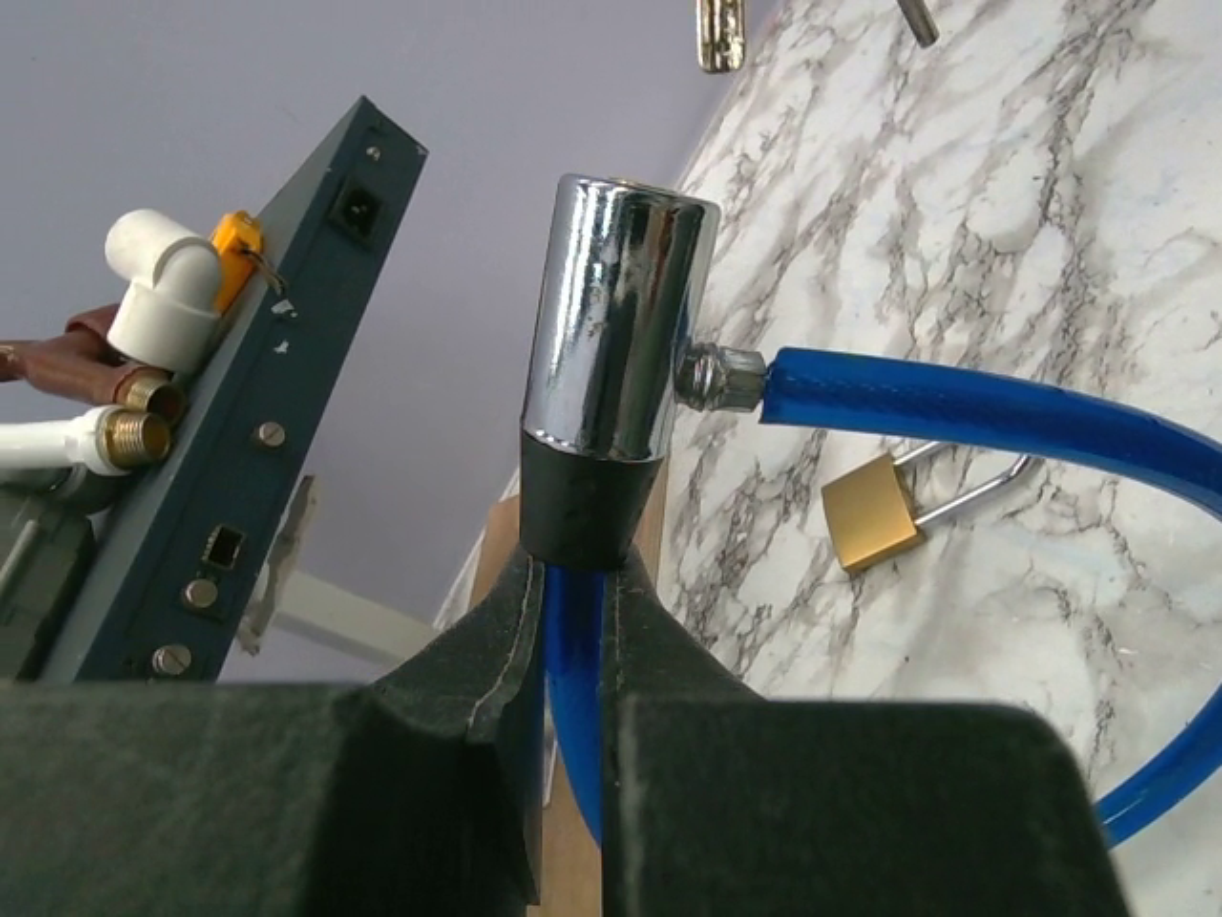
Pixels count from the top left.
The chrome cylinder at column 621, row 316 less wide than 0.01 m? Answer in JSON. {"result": false}
